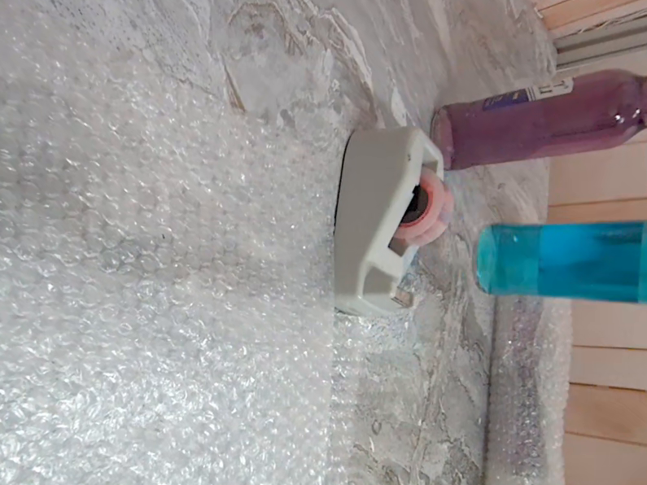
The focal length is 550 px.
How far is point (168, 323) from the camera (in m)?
0.27
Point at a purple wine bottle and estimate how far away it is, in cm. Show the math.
Location: (591, 112)
Edge pixels: (595, 72), (611, 146)
Span in the image = sqrt((611 - 595)^2 + (146 - 72)^2) = 76 px
Actual span ≈ 5.0 cm
Depth = focal length * actual span / span in the image = 550 * 5.0 / 76 = 36.2 cm
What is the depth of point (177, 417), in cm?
27.5
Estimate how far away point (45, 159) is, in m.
0.22
